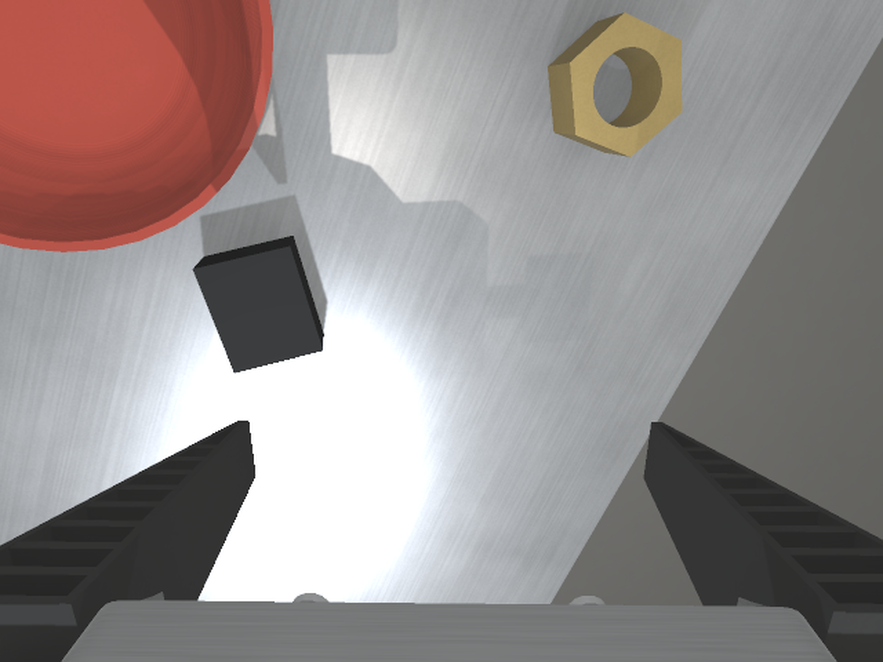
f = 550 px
If I wanted my jaws lined up with the block, how far would I slide sideways, in cm?
Answer: Left 6.5 cm
How much further along its pointing direction must the tool tip go to reach the level of the point at (x=438, y=48), in cm?
Answer: Approx. 8.1 cm
Range to the nut, in cm?
Answer: Approx. 19.1 cm
